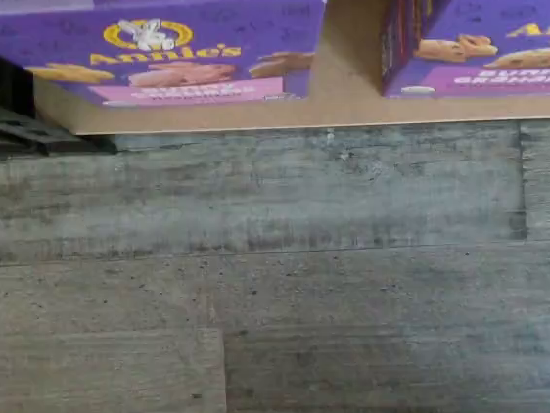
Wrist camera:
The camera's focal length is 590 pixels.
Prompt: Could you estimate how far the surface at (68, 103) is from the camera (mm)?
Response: 406 millimeters, roughly.

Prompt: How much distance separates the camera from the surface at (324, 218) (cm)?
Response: Close to 47 centimeters.

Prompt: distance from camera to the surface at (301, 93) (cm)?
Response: That's 38 centimeters.

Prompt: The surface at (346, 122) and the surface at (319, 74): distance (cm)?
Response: It comes to 4 centimeters.

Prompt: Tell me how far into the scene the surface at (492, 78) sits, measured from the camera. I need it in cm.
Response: Approximately 34 centimeters.

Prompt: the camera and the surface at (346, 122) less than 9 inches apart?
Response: Nope

